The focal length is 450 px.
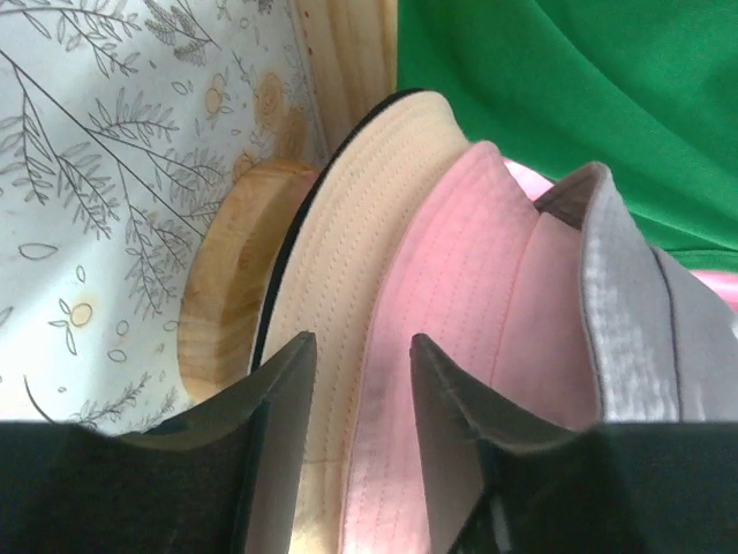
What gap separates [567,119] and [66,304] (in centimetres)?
32.5

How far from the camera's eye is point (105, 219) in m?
0.14

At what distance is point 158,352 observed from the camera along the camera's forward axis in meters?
0.19

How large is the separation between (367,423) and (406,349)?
0.094 ft

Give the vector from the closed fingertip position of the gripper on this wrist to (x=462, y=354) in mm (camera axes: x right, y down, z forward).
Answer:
(37, 8, 14)

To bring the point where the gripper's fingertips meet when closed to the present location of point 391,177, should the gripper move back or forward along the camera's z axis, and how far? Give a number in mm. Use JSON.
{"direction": "forward", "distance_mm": 38}

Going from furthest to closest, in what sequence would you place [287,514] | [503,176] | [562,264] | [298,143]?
[298,143], [503,176], [562,264], [287,514]

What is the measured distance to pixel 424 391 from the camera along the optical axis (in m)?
0.11

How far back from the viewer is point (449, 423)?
0.08m

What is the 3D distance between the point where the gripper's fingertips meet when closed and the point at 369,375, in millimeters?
15

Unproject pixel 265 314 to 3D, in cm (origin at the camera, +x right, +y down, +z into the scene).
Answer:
(-3.8, 1.1, 16.1)

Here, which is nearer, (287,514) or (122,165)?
(287,514)

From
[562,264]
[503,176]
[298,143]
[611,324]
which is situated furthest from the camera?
[298,143]

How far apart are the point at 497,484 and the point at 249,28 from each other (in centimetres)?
20.4

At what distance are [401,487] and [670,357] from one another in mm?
106

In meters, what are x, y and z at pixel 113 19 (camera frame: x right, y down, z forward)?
(-0.073, -0.075, 0.125)

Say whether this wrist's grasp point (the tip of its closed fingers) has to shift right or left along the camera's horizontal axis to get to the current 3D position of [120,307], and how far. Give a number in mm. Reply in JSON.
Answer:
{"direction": "left", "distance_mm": 87}

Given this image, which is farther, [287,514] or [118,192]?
[118,192]

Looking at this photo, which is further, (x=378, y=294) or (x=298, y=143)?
(x=298, y=143)

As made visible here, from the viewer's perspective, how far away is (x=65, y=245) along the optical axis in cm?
13.1

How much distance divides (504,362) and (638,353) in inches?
1.74

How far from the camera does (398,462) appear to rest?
156 millimetres

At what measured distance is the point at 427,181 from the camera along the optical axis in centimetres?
19.4

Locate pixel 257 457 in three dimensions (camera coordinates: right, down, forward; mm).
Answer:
(-19, 28, 72)

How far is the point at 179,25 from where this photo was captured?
0.494 feet

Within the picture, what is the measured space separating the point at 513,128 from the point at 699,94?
12.3cm

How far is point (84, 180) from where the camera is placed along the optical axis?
0.13 meters
